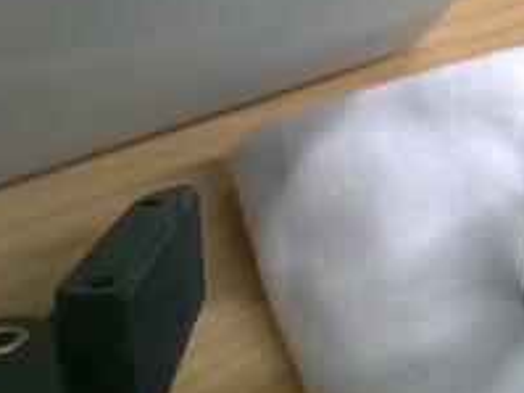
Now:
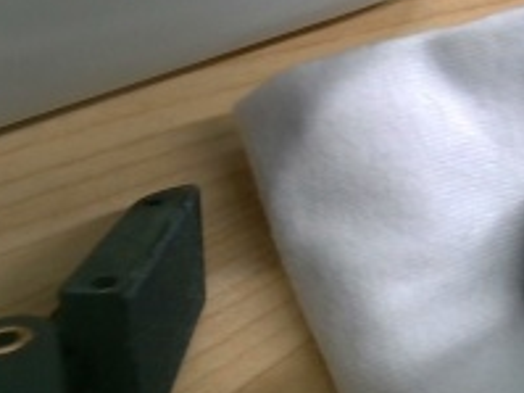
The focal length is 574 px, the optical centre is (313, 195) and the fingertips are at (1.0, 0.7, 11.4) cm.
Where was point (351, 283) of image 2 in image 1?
[324, 305]
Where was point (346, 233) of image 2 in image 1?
[320, 262]
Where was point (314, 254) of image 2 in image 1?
[295, 278]
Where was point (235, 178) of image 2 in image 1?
[228, 217]
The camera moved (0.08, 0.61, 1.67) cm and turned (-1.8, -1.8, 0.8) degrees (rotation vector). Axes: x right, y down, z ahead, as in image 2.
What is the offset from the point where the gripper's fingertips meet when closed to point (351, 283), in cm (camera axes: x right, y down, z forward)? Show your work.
Same point in image 1: (324, 305)
Lens distortion: small
With the camera's turn undone = (324, 305) rotated by (1.8, 1.8, -0.8) degrees = (343, 286)
Parallax in x = 343 - 351 = -8 px, too small to triangulate
Depth: about 11.0 cm
Right of the camera = (x - centre x) * depth / focal length = (351 - 313) * 11.0 / 574 = 0.7 cm
Down from the camera = (y - centre y) * depth / focal length = (283 - 195) * 11.0 / 574 = 1.7 cm
From the fingertips = (right, down, depth) - fingertips = (0.7, 1.7, 11.0) - (1.0, 0.7, 11.4) = (-0.3, 1.0, -0.4) cm
Is that point where the fingertips would close? yes
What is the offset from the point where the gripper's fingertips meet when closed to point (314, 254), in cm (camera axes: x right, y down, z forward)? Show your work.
Same point in image 1: (295, 278)
Lens distortion: small
With the camera's turn undone = (295, 278) rotated by (1.8, 1.8, -0.8) degrees = (314, 260)
Parallax in y = 260 - 254 = 6 px, too small to triangulate
Depth: about 11.8 cm
Right of the camera = (x - centre x) * depth / focal length = (314 - 313) * 11.8 / 574 = 0.0 cm
Down from the camera = (y - centre y) * depth / focal length = (254 - 195) * 11.8 / 574 = 1.2 cm
From the fingertips = (right, down, depth) - fingertips = (0.0, 1.2, 11.8) - (1.0, 0.7, 11.4) = (-1.0, 0.5, 0.4) cm
Is that point where the fingertips would close? yes
